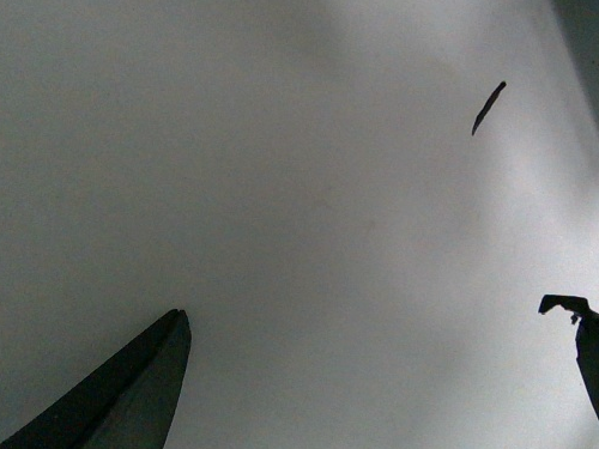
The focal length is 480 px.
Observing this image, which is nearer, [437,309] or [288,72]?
[288,72]

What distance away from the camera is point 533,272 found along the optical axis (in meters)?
0.194

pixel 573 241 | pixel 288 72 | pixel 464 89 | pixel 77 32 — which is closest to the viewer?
pixel 77 32

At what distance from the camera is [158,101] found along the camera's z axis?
3.57 inches

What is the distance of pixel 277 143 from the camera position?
0.106 metres

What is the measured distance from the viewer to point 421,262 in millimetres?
146

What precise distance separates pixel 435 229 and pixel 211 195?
0.076 meters

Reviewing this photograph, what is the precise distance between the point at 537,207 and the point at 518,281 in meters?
0.031

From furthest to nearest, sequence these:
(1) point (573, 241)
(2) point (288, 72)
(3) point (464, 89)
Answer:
(1) point (573, 241) > (3) point (464, 89) > (2) point (288, 72)

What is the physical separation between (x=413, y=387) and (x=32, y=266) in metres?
0.122

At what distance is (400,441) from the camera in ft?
0.534

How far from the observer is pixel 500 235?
0.171 m

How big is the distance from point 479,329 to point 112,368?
0.139 m

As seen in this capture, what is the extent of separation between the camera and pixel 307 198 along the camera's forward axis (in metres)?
0.115

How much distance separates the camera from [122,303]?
0.096 metres

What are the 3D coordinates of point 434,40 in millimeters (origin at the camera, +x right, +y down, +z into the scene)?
(37, -50, 127)

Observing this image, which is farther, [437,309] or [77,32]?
[437,309]

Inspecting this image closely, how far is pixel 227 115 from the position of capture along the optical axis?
9.8cm

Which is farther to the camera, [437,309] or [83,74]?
[437,309]

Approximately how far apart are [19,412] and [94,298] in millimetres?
23

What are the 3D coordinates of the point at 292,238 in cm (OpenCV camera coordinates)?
(-0.1, 0.3, 11.5)

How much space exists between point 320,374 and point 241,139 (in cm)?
6.8

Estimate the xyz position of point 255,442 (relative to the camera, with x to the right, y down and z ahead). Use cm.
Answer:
(-1.1, 5.4, 12.1)
